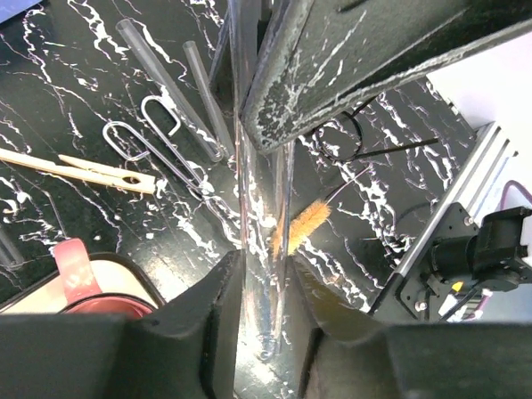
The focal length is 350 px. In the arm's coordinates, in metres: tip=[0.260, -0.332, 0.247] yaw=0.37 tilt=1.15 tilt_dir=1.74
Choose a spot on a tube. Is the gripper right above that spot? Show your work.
Tube: at (139, 46)
Spot straight below the gripper: (265, 262)
Gap right in the image ≈ -0.060 m
Gap up in the image ≈ 0.255 m
Image right, in the arm's axes = (cos(yaw), sin(yaw)) = (cos(0.37), sin(0.37)) = (0.932, 0.362)
Image up, in the arm's axes = (-sin(yaw), cos(yaw)) = (-0.362, 0.932)
Move = gap right · image right + gap up · image up = -0.060 · (0.932, 0.362) + 0.255 · (-0.362, 0.932) = (-0.148, 0.216) m
Target = tip + move = (0.260, -0.332) + (-0.148, 0.216) = (0.112, -0.116) m
Length of the move = √((-0.148)² + 0.216²) = 0.262 m
Lined up (within 0.02 m)? 0.262 ≥ 0.02, so no
